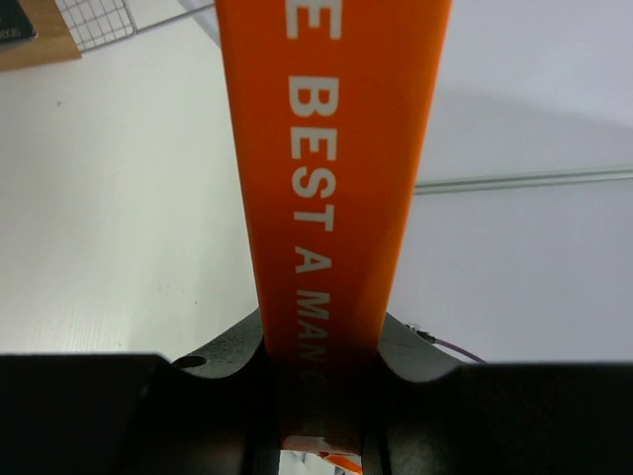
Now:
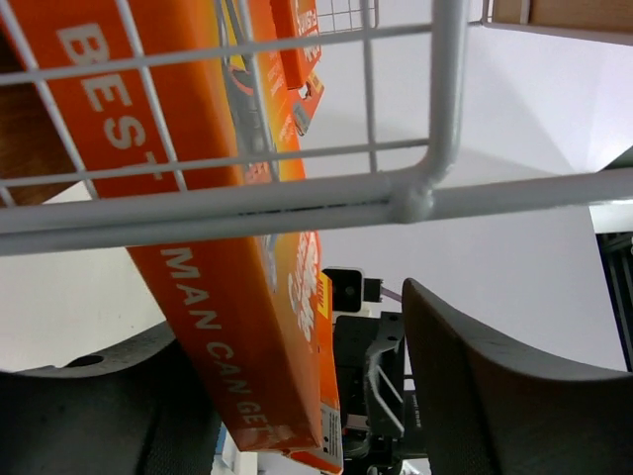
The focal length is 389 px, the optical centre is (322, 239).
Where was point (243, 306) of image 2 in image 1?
moved
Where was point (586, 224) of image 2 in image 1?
out of view
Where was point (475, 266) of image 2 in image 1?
[602, 265]
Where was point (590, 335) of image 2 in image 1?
out of view
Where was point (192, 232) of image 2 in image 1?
moved
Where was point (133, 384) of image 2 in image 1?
on the gripper
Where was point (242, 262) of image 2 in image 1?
moved
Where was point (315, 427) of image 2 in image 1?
moved
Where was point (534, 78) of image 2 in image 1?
out of view
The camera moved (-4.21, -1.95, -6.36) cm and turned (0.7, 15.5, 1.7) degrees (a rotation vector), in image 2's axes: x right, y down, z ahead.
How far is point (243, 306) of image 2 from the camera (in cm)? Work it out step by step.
In image 1: it moved, so can't triangulate
Estimated depth ≈ 7.6 cm
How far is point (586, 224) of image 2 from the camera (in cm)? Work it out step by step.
In image 1: out of view, so can't triangulate
Estimated depth ≈ 104.2 cm
